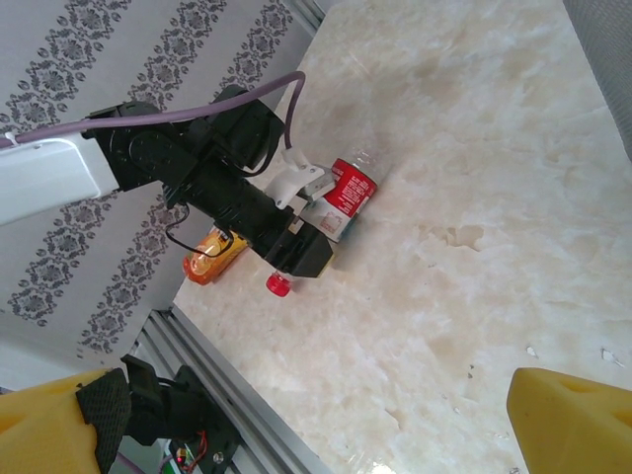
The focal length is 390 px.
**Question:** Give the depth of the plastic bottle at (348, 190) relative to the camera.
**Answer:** 18.6 inches

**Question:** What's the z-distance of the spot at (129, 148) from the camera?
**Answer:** 12.8 inches

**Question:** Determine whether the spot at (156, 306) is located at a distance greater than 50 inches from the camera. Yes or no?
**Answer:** no

